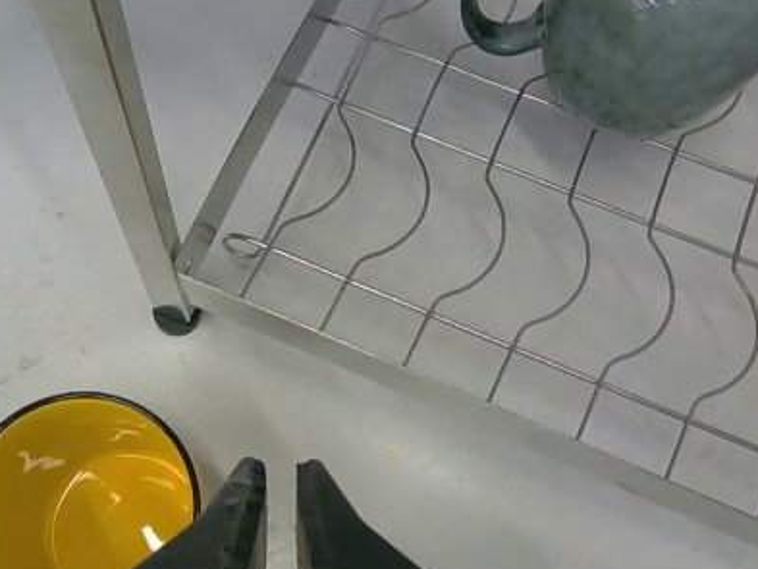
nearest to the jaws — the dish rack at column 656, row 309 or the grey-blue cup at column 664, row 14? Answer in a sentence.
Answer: The closer one is the grey-blue cup.
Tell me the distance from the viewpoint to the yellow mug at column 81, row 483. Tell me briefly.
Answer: Depth: 34.4 centimeters.
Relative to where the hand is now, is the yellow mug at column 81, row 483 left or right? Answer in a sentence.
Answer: Pretty sure it's left.
